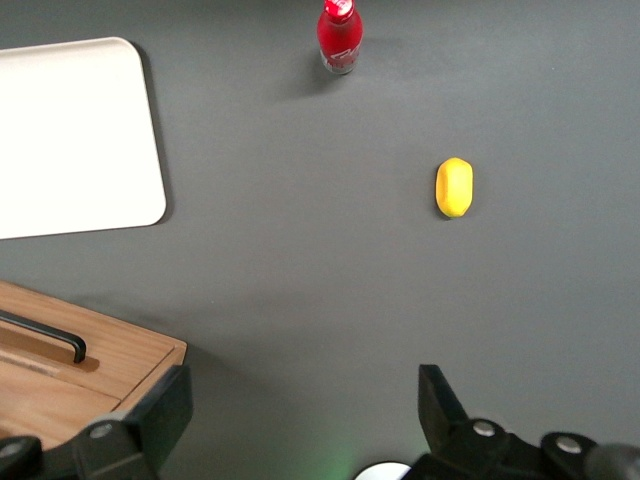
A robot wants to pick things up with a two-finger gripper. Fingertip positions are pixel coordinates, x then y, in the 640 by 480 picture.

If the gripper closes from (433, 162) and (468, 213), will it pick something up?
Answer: Yes

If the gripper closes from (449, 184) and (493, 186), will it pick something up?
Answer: No

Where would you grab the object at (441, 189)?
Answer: [[429, 188], [474, 186]]

